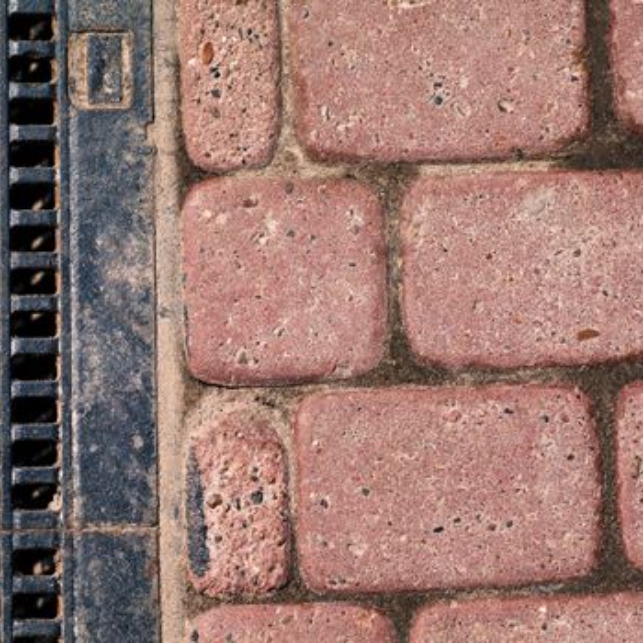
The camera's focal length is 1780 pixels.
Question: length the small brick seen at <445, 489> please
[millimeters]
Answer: 172 mm.

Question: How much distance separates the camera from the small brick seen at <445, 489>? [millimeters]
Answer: 1024 mm.

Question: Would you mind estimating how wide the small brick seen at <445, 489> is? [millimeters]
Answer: 113 mm.

